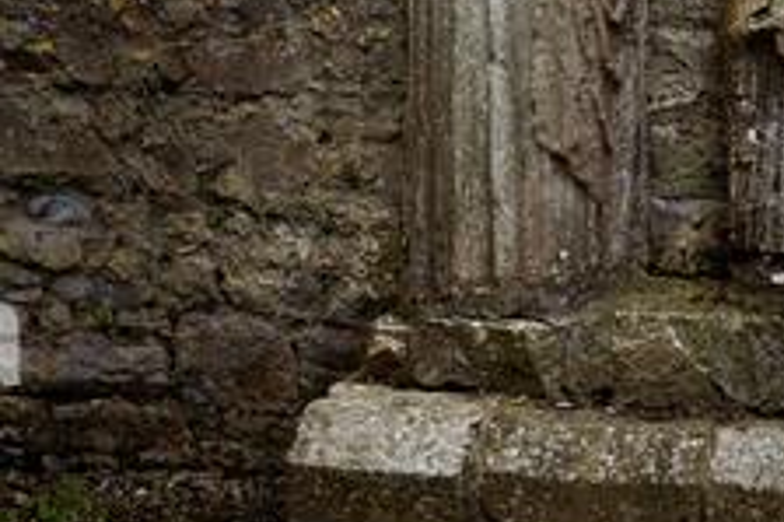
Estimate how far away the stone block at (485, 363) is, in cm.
773.8
